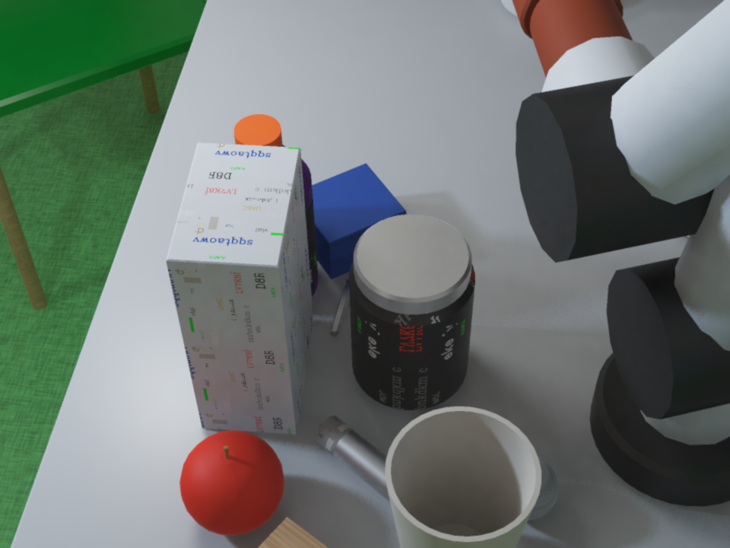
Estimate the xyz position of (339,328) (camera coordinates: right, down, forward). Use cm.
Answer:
(-1.8, 3.8, 80.6)

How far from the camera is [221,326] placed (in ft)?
2.205

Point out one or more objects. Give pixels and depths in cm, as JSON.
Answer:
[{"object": "jar", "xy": [411, 311], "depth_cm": 68.5}]

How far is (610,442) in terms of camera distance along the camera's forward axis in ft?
2.349

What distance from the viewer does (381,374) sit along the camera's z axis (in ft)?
2.415

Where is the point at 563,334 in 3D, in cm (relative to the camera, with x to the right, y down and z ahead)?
(13.8, 4.2, 80.5)

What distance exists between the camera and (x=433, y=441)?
0.648 m

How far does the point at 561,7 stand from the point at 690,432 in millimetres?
264

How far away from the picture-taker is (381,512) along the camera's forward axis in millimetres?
715

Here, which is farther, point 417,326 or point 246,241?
point 417,326

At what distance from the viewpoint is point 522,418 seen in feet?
2.492

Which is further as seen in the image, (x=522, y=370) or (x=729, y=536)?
(x=522, y=370)

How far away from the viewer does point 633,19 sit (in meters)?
1.038

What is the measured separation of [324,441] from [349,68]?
15.31 inches

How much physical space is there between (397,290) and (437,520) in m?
0.143

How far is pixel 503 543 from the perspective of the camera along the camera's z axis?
0.598 metres

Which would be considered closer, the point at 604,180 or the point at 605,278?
the point at 604,180

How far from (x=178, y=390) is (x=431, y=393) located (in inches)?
6.74
